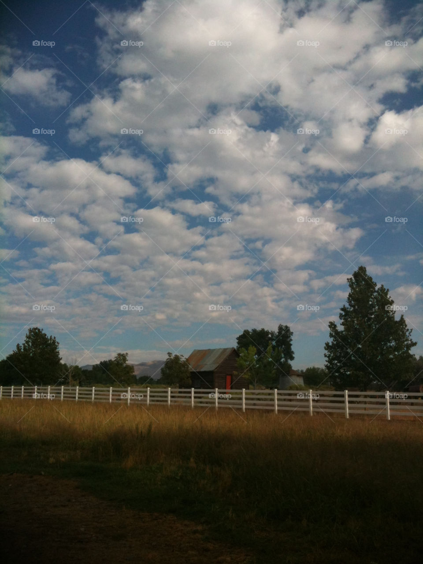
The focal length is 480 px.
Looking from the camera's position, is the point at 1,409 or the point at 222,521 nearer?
the point at 222,521

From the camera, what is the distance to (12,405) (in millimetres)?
24953

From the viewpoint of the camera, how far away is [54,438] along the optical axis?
12.8m

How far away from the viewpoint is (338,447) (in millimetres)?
8922

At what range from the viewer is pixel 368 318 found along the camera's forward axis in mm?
43594

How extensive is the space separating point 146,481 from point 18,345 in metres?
50.3

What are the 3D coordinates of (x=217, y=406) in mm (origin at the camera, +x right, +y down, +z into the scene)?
(293, 6119, 23531)

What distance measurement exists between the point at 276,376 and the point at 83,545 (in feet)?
218

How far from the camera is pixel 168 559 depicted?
4.80 metres

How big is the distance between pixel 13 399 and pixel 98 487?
2709 cm

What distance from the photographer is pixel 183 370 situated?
48375 millimetres

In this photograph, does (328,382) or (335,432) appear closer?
(335,432)

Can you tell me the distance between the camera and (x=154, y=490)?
7.60m

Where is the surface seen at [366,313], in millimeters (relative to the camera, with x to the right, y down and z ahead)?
(14196, 2879, 43594)

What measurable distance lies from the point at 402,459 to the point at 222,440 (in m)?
3.95

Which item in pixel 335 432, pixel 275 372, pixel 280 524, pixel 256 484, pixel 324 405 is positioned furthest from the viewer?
pixel 275 372

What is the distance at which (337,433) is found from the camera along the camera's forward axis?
11.5 metres

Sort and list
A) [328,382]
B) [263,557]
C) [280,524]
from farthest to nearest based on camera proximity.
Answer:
[328,382]
[280,524]
[263,557]

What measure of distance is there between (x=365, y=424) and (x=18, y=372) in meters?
50.6

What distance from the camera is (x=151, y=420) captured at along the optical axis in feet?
48.5

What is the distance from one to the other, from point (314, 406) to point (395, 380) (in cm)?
2480

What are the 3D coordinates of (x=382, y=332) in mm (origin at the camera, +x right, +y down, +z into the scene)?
(15186, 4437, 42312)

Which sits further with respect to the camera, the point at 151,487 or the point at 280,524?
the point at 151,487
